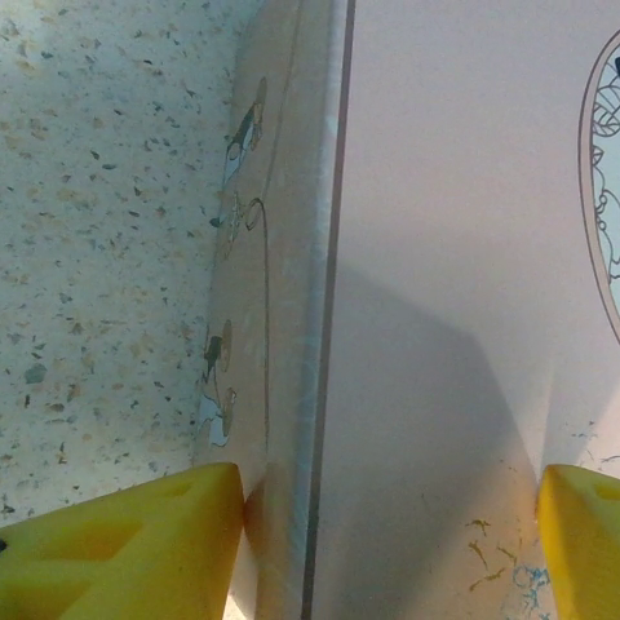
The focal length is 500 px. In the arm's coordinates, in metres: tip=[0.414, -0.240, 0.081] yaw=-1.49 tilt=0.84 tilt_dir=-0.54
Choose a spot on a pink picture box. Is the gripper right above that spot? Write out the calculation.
Pink picture box: pixel (461, 258)
Where the gripper would land: (389, 494)
Error right in the picture ≈ 0.008 m
Error up in the picture ≈ 0.044 m
Picture right, in the arm's axes = (cos(yaw), sin(yaw)) = (cos(-1.49), sin(-1.49)) = (0.081, -0.997)
Picture up, in the arm's axes = (-sin(yaw), cos(yaw)) = (0.997, 0.081)
Move = error right * picture right + error up * picture up = 0.008 * (0.081, -0.997) + 0.044 * (0.997, 0.081) = (0.045, -0.004) m
Target = tip + move = (0.414, -0.240) + (0.045, -0.004) = (0.459, -0.244) m
Length of the move = sqrt(0.045^2 + (-0.004)^2) = 0.045 m
Lined up (within 0.02 m)? 0.045 >= 0.02, so no
